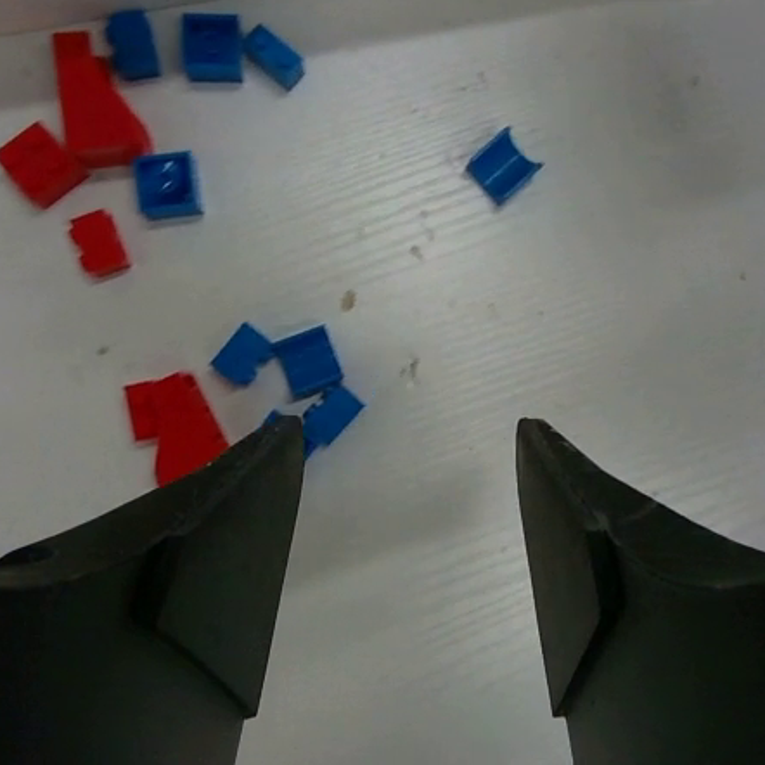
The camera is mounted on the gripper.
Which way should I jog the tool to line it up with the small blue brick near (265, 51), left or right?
left
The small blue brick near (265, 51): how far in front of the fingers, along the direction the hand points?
10.4 cm
